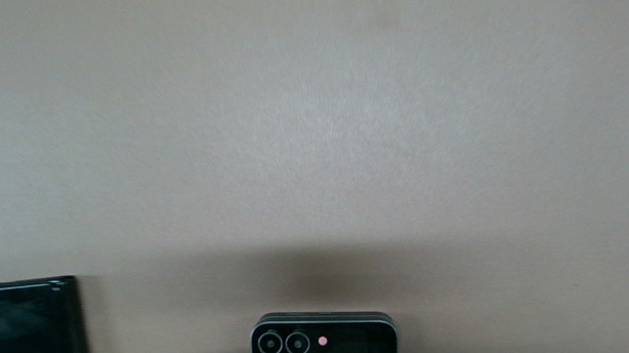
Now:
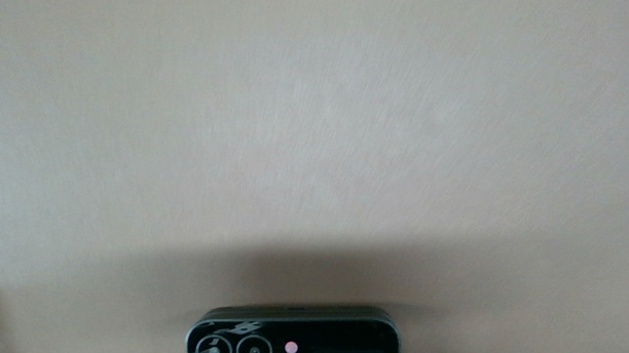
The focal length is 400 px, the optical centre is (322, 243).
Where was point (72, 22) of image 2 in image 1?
[162, 73]
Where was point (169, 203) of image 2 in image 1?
[232, 212]
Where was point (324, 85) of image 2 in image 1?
[353, 124]
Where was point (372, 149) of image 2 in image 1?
[388, 173]
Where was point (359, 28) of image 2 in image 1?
[380, 81]
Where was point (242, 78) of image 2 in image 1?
[290, 118]
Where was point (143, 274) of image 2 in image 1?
[210, 265]
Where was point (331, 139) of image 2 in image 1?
[357, 165]
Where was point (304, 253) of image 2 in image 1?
[335, 252]
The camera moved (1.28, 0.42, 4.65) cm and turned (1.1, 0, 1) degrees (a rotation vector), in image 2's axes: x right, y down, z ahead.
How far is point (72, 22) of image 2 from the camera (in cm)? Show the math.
Match in image 1: (162, 73)
Lens distortion: small
Corrected for the turn = (162, 73) rotated by (-1.1, 0, -1) degrees = (160, 85)
Disparity in x = 160 − 72 = 88 px
Pixels from centre = 160 − 322 = -162 px
Depth = (focal length × move right − pixels from centre × move ahead) / disparity = (400 × 1.28 − (-162) × 4.65) / 88 = (512 − (-753.3)) / 88 = 1265.3 / 88 = 14.4 cm
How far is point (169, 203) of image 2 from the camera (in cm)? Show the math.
Match in image 1: (232, 212)
Lens distortion: small
Corrected for the turn = (232, 212) rotated by (-1.1, 0, -1) degrees = (232, 221)
Disparity in x = 232 − 169 = 63 px
Pixels from centre = 232 − 322 = -90 px
Depth = (focal length × move right − pixels from centre × move ahead) / disparity = (400 × 1.28 − (-90) × 4.65) / 63 = (512 − (-418.5)) / 63 = 930.5 / 63 = 14.8 cm
